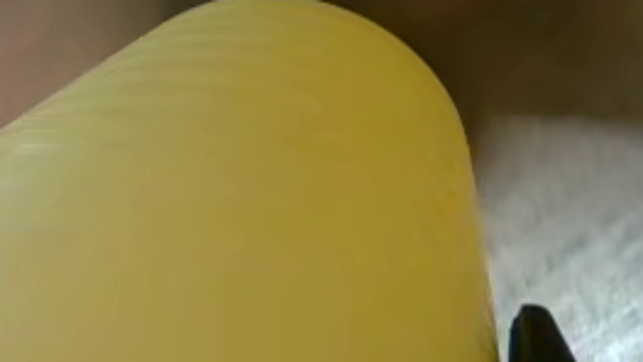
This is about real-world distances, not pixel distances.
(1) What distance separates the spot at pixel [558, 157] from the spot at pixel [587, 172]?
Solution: ~5 mm
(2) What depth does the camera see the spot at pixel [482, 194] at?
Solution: ~132 mm
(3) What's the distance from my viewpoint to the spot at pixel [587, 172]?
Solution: ~125 mm
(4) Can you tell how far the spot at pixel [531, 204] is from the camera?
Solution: ~130 mm
